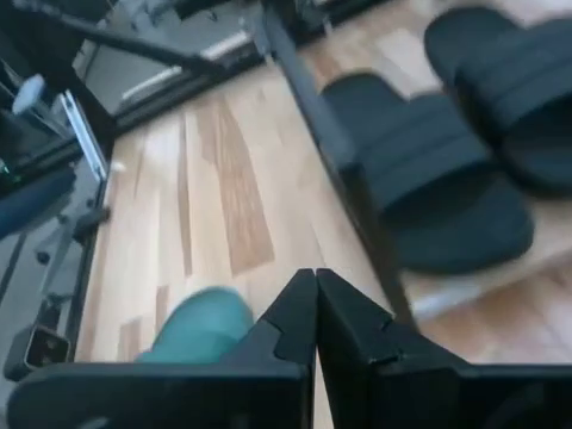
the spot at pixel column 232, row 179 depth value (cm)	48
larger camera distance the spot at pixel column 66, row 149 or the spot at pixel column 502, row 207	spot at pixel column 66, row 149
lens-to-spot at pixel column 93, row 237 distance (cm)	51
